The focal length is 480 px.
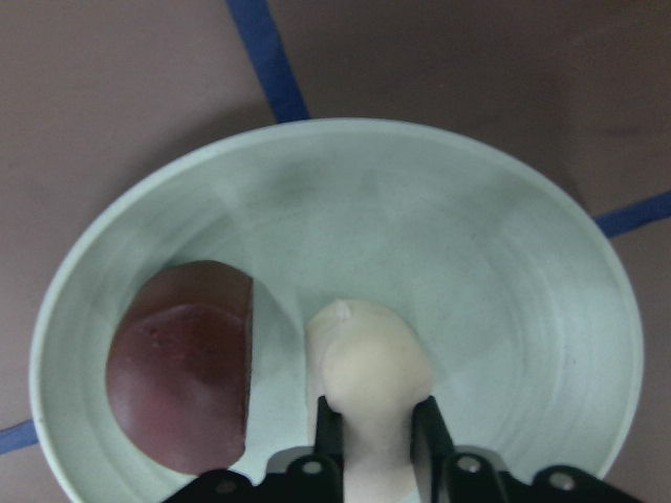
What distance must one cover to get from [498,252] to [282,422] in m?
0.103

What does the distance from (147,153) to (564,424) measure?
0.177 meters

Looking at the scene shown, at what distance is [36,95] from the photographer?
5.50 inches

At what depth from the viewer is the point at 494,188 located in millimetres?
142

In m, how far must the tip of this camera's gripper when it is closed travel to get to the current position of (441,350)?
0.039

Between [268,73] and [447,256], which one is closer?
[268,73]

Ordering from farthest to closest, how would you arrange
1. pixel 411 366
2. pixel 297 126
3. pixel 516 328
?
pixel 516 328, pixel 411 366, pixel 297 126

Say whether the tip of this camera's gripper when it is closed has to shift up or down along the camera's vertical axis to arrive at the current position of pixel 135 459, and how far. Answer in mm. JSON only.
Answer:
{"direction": "down", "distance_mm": 20}

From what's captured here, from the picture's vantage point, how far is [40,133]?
5.66 inches

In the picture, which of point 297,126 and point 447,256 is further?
point 447,256

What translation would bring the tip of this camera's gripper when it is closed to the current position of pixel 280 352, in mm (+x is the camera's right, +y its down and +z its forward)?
(-33, -22, 15)

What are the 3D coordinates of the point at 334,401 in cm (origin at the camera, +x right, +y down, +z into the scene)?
(-0.1, 4.4, 14.0)

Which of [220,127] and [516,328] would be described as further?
[516,328]

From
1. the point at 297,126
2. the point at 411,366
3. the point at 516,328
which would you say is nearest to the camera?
the point at 297,126

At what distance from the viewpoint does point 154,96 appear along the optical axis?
0.466ft

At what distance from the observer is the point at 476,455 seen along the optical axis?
0.116 metres

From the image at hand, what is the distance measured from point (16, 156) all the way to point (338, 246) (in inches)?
4.02

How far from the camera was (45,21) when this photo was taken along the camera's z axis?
0.435 ft

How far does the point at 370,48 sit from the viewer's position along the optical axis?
0.141 m

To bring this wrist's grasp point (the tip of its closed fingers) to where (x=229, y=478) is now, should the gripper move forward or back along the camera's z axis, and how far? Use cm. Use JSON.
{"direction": "back", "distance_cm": 5.3}

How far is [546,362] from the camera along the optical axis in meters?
0.181

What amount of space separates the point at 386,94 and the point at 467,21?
3.0cm

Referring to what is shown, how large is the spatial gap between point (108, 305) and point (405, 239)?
9.9cm

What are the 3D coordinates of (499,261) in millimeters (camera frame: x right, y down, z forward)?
(54, 4, 165)

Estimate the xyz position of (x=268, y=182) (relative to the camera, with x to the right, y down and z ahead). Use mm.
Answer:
(-21, -20, 144)

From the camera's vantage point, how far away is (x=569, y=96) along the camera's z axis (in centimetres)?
15.0

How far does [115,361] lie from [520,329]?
13.5 centimetres
